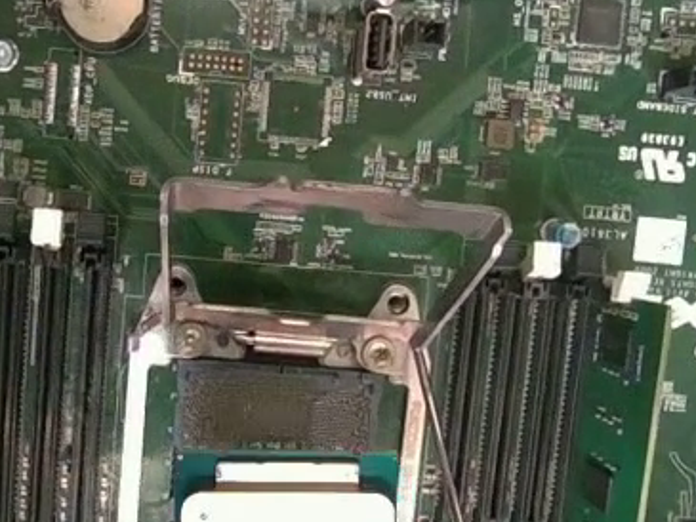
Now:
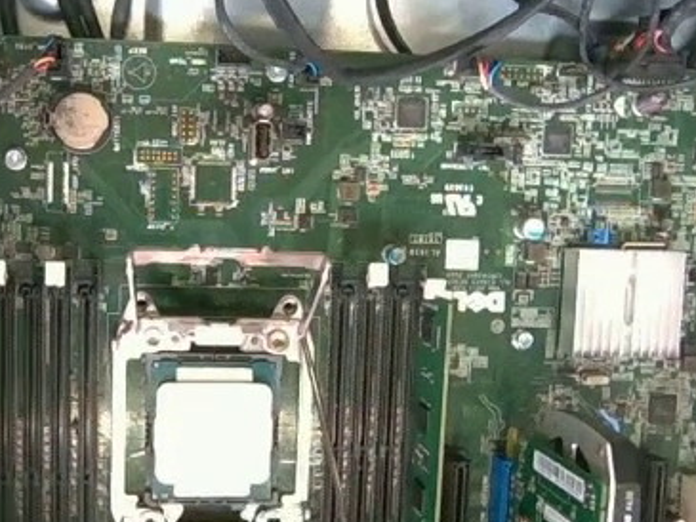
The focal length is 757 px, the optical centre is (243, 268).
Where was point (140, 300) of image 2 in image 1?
[175, 278]
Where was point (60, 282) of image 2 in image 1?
[53, 242]
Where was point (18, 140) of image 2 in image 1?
[8, 27]
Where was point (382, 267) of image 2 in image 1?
[551, 249]
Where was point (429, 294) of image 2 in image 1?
[623, 295]
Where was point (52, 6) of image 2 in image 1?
out of view
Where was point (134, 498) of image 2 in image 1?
out of view
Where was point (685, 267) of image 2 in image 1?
out of view
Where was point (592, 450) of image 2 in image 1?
out of view
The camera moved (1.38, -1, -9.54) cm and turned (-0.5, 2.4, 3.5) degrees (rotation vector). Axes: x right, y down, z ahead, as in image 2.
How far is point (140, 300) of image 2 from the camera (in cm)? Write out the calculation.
Match in image 1: (175, 278)
Lens distortion: small
Without the rotation = (175, 278) rotated by (0.5, -2.4, -3.5) degrees = (143, 277)
Parallax in y = 277 - 300 = -23 px
Pixels from centre = 277 - 268 = 9 px
Depth = (focal length · move down - pixels from centre · move ahead) / parallax = (757 · (-1) - 9 · (-9.54)) / (-23) = (-757 - (-85.86)) / (-23) = -671.14 / (-23) = 29.2 cm
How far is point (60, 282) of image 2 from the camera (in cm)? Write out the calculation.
Match in image 1: (53, 242)
Lens distortion: small
Without the rotation = (53, 242) rotated by (0.5, -2.4, -3.5) degrees = (17, 248)
Parallax in x = 17 - 60 = -43 px
Pixels from centre = 17 - 243 = -226 px
Depth = (focal length · move right - pixels from centre · move ahead) / parallax = (757 · 1.38 - (-226) · (-9.54)) / (-43) = (1044.66 - 2156.04) / (-43) = -1111.38 / (-43) = 25.8 cm
